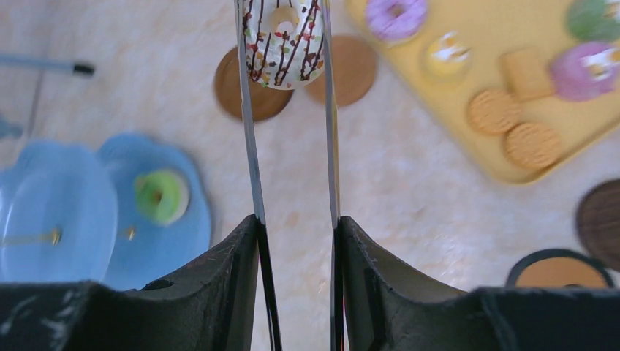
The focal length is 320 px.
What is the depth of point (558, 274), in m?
0.302
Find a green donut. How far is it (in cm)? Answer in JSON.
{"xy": [161, 196], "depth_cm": 39.5}
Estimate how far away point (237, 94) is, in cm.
40.6
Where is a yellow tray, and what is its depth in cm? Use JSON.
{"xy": [446, 110], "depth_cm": 34.5}
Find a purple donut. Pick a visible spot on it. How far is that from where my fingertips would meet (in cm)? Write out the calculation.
Where the fingertips would meet: pixel (301, 221), depth ≈ 14.9 cm
Purple donut: pixel (395, 16), depth ≈ 34.0 cm
Forward = object depth − fingertip depth = 34.0 − 14.9 = 19.1 cm
Right of the fingertips ≈ 9.6 cm
Down from the fingertips ≈ -19.5 cm
Straight-line distance = √(forward² + right² + down²) = √(19.1² + 9.6² + (-19.5)²) = 28.9 cm
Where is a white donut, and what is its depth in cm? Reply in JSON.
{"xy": [284, 40], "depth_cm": 14.8}
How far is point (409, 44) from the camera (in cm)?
36.4
